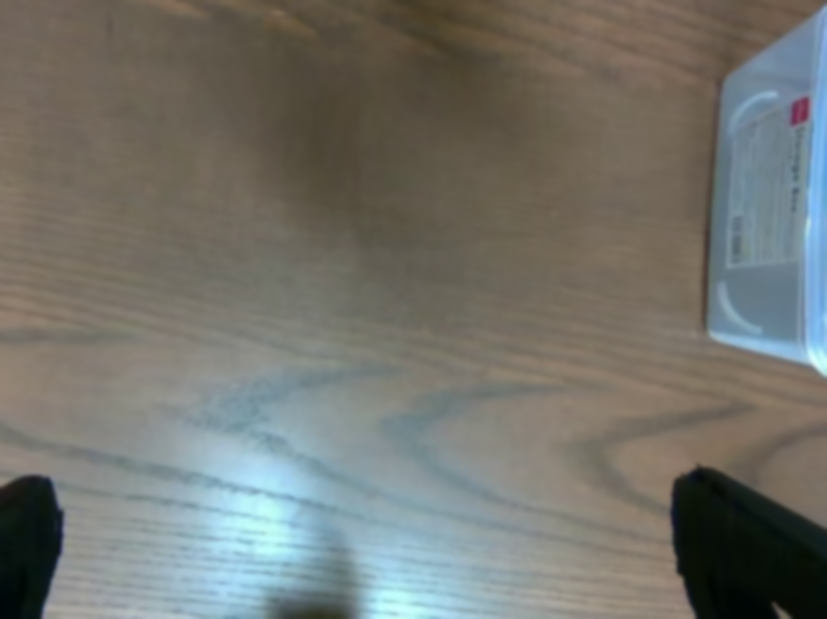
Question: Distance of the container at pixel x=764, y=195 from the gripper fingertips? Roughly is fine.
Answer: The container at pixel x=764, y=195 is located 30 cm from the end effector's fingertips.

